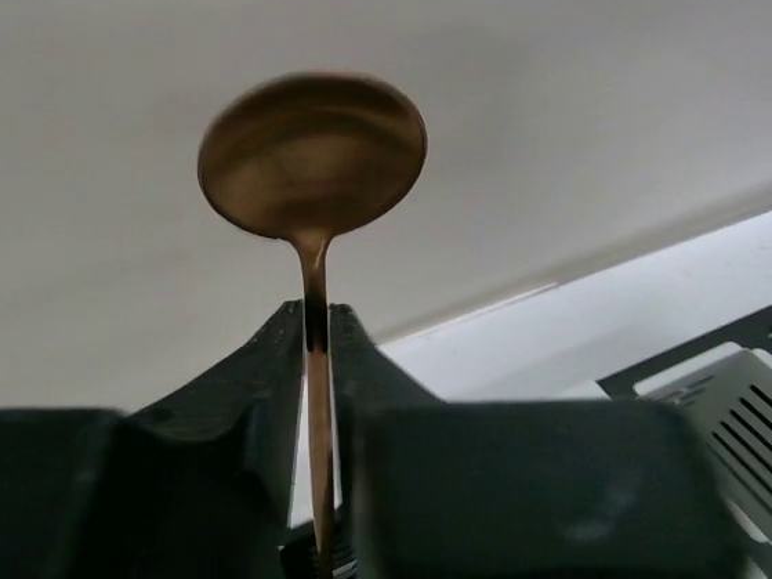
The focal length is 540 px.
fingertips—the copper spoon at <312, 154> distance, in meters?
Around 0.044 meters to the copper spoon at <312, 154>.
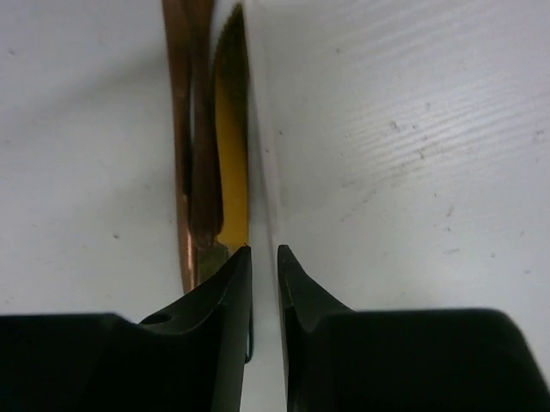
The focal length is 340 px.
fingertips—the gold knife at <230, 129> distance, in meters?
Around 0.054 meters to the gold knife at <230, 129>.
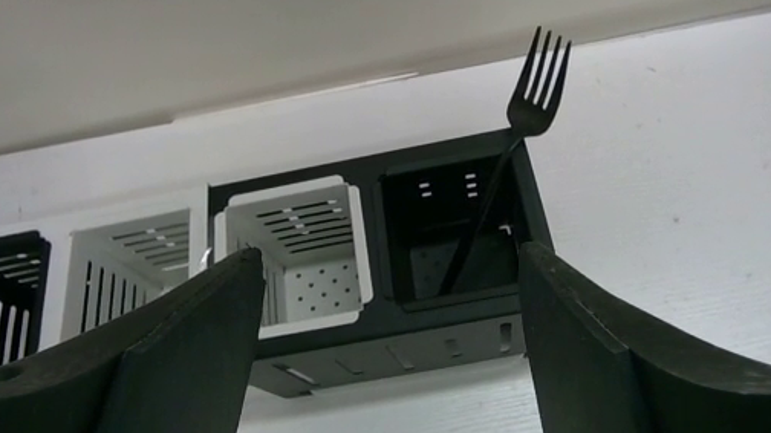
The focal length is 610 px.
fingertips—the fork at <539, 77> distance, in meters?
Around 0.196 meters to the fork at <539, 77>.
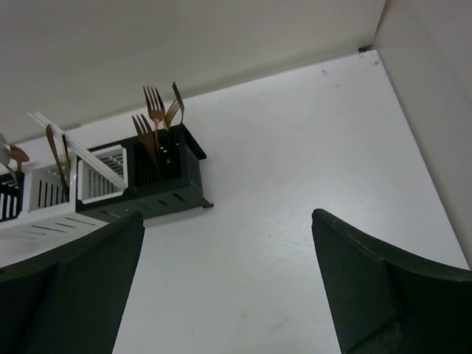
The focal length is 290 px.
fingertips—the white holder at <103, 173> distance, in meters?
Around 0.399 meters to the white holder at <103, 173>.
